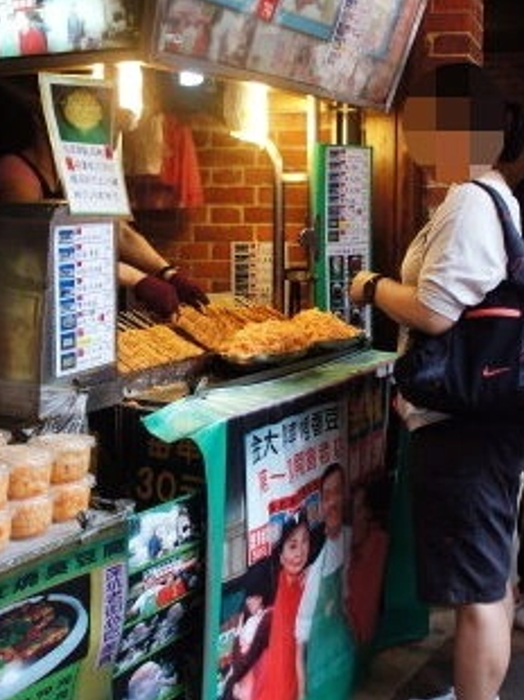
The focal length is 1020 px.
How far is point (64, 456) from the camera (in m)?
2.01
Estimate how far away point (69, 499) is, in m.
1.83
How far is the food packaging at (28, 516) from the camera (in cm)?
195.6
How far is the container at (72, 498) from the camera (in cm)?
186.0
